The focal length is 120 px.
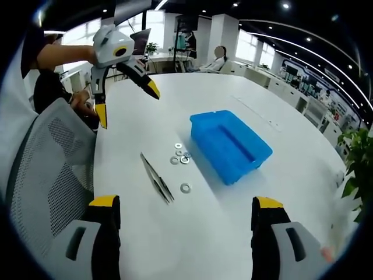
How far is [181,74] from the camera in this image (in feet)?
2.48

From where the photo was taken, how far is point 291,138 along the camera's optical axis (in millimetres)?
354

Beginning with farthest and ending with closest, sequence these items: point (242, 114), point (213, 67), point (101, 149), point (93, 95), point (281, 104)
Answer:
point (213, 67)
point (281, 104)
point (242, 114)
point (101, 149)
point (93, 95)

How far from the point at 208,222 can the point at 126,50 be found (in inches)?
12.99

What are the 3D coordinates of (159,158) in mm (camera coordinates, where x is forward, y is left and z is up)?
(247, 58, -32)

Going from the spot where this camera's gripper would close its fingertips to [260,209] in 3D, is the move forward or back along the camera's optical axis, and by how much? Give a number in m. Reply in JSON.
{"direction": "back", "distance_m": 0.049}

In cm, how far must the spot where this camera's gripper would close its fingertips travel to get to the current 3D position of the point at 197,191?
8.2

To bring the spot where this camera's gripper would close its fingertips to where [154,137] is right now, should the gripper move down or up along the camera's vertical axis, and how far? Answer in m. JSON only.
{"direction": "up", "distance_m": 0.075}

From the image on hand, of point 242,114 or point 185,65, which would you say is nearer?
point 242,114

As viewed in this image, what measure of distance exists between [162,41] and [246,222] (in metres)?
4.47

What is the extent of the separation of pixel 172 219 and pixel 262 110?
556 mm

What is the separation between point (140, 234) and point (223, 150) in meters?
0.24

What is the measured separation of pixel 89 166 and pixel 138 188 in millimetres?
175

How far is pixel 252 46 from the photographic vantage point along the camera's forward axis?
340.8cm

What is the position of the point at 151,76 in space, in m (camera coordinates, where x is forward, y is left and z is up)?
(0.701, 0.238, 0.434)

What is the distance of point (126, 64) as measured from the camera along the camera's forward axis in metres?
0.19

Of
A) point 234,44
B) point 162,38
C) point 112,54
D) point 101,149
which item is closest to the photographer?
point 112,54

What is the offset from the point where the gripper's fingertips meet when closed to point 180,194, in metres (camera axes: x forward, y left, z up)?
(0.071, 0.016, -0.025)

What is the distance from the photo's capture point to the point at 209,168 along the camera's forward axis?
0.24 meters

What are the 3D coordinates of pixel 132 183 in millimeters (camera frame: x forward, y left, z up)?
(198, 99, -74)

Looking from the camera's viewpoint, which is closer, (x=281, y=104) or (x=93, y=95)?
(x=93, y=95)

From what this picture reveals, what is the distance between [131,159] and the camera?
236mm

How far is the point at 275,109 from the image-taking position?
0.53 metres

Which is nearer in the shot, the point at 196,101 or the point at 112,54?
the point at 112,54

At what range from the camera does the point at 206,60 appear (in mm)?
3874

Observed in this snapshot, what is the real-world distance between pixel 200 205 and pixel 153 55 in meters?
2.92

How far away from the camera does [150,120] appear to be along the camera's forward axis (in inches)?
13.44
